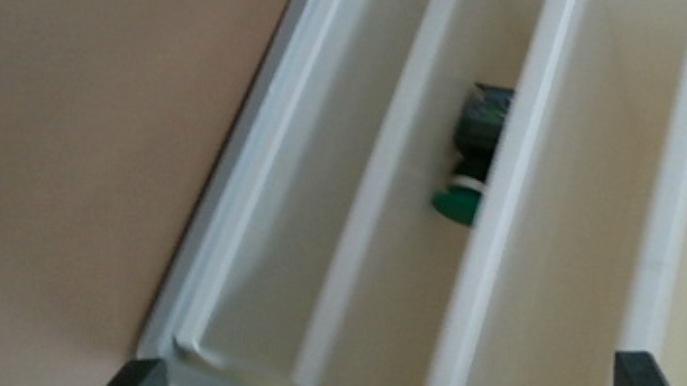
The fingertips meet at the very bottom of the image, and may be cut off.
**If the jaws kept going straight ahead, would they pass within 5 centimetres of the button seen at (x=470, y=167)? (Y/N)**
Y.

